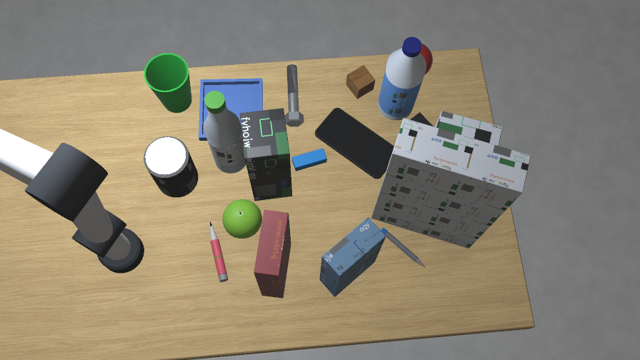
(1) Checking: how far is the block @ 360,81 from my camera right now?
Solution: ~119.5 cm
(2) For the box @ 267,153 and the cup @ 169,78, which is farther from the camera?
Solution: The cup
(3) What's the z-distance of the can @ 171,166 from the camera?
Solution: ~105.2 cm
